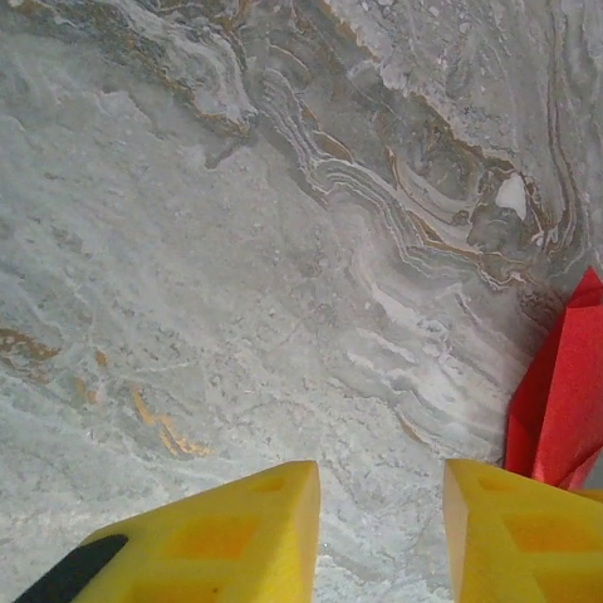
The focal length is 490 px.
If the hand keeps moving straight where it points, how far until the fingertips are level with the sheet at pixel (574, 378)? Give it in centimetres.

Still 14.2 centimetres.

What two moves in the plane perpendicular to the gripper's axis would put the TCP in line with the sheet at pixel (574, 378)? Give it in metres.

Shift 0.100 metres right and 0.072 metres down.

